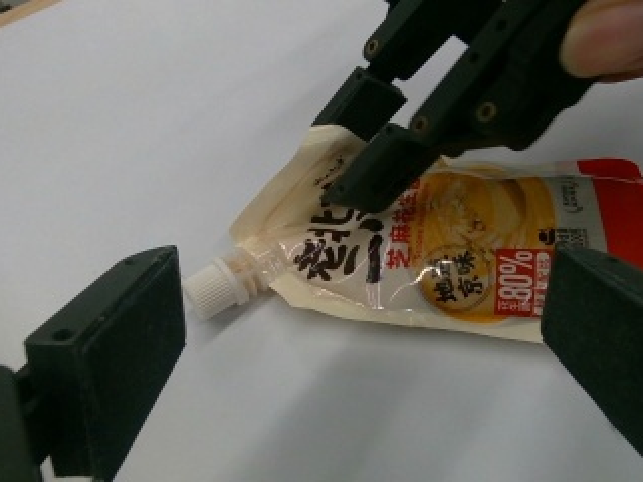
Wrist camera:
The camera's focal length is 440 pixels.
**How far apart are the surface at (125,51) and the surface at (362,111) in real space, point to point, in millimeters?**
216

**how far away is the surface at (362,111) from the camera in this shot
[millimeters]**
166

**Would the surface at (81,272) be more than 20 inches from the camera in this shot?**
no

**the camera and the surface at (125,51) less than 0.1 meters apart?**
no

